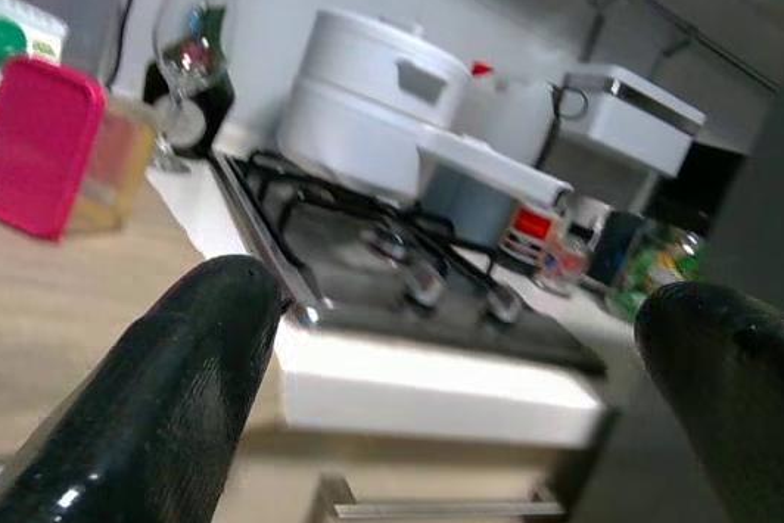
**Question:** Need the white pot at pixel column 380, row 61's length.
1: 175 mm
2: 312 mm
**Answer:** 1

**Question:** Please compute the straight-line distance between the white pot at pixel column 380, row 61 and the pink container at pixel column 47, row 112.
1: 732 mm
2: 353 mm
**Answer:** 2

**Question:** What's the grasp width for the white pot at pixel column 380, row 61?
1: 77 mm
2: 32 mm
3: 21 mm
4: 50 mm
**Answer:** 1

